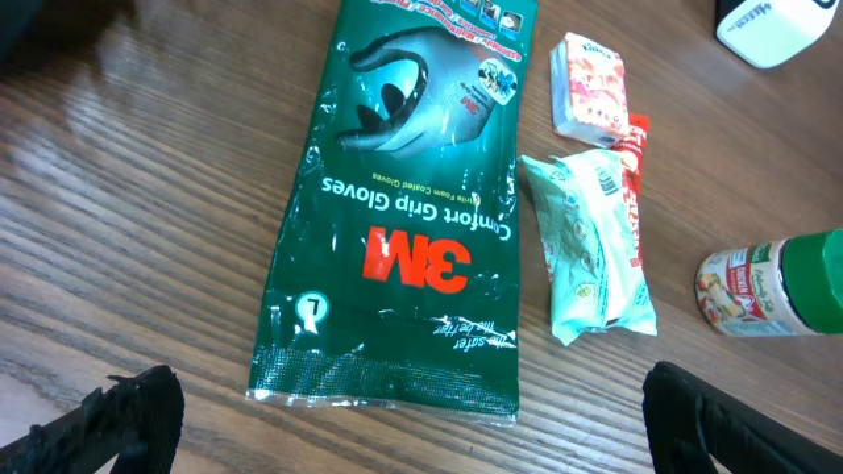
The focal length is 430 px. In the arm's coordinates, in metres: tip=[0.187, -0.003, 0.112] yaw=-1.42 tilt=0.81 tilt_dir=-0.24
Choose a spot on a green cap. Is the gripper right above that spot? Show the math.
Green cap: pixel (812, 267)
Going straight down, the gripper lands at: (325, 373)
Error right in the image ≈ 0.279 m
Error up in the image ≈ 0.062 m
Image right, in the arm's axes = (cos(yaw), sin(yaw)) = (cos(-1.42), sin(-1.42)) = (0.150, -0.989)
Image up, in the arm's axes = (-sin(yaw), cos(yaw)) = (0.989, 0.150)
Move = error right · image right + error up · image up = 0.279 · (0.150, -0.989) + 0.062 · (0.989, 0.150) = (0.103, -0.267) m
New position = tip + move = (0.187, -0.003) + (0.103, -0.267) = (0.290, -0.270) m
Length of the move = √(0.103² + (-0.267)²) = 0.286 m
Lined up (within 0.02 m)? 0.286 ≥ 0.02, so no
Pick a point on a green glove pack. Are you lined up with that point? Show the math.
Green glove pack: pixel (387, 324)
Going straight down, the gripper lands at: (325, 373)
Error right in the image ≈ 0.029 m
Error up in the image ≈ 0.024 m
Image right, in the arm's axes = (cos(yaw), sin(yaw)) = (cos(-1.42), sin(-1.42)) = (0.150, -0.989)
Image up, in the arm's axes = (-sin(yaw), cos(yaw)) = (0.989, 0.150)
Move = error right · image right + error up · image up = 0.029 · (0.150, -0.989) + 0.024 · (0.989, 0.150) = (0.028, -0.025) m
New position = tip + move = (0.187, -0.003) + (0.028, -0.025) = (0.215, -0.028) m
Length of the move = √(0.028² + (-0.025)²) = 0.038 m
Lined up (within 0.02 m)? 0.038 ≥ 0.02, so no
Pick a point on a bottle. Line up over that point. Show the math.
Bottle: pixel (768, 283)
Going straight down, the gripper lands at: (325, 373)
Error right in the image ≈ 0.278 m
Error up in the image ≈ 0.056 m
Image right, in the arm's axes = (cos(yaw), sin(yaw)) = (cos(-1.42), sin(-1.42)) = (0.150, -0.989)
Image up, in the arm's axes = (-sin(yaw), cos(yaw)) = (0.989, 0.150)
Move = error right · image right + error up · image up = 0.278 · (0.150, -0.989) + 0.056 · (0.989, 0.150) = (0.097, -0.267) m
New position = tip + move = (0.187, -0.003) + (0.097, -0.267) = (0.284, -0.270) m
Length of the move = √(0.097² + (-0.267)²) = 0.284 m
Lined up to begin with (within 0.02 m)? 0.284 ≥ 0.02, so no
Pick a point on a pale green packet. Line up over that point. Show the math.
Pale green packet: pixel (601, 294)
Going straight down, the gripper lands at: (325, 373)
Error right in the image ≈ 0.149 m
Error up in the image ≈ 0.044 m
Image right, in the arm's axes = (cos(yaw), sin(yaw)) = (cos(-1.42), sin(-1.42)) = (0.150, -0.989)
Image up, in the arm's axes = (-sin(yaw), cos(yaw)) = (0.989, 0.150)
Move = error right · image right + error up · image up = 0.149 · (0.150, -0.989) + 0.044 · (0.989, 0.150) = (0.066, -0.141) m
New position = tip + move = (0.187, -0.003) + (0.066, -0.141) = (0.253, -0.144) m
Length of the move = √(0.066² + (-0.141)²) = 0.156 m
Lined up to begin with (within 0.02 m)? 0.156 ≥ 0.02, so no
